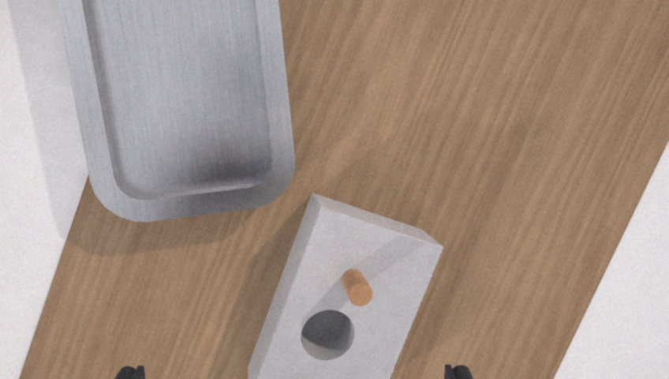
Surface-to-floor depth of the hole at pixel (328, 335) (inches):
0.8
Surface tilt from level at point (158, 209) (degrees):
0
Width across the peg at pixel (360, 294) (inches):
0.4
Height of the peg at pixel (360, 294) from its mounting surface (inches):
0.6
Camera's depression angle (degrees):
75
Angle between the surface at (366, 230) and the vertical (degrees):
90
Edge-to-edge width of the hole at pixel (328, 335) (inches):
0.9
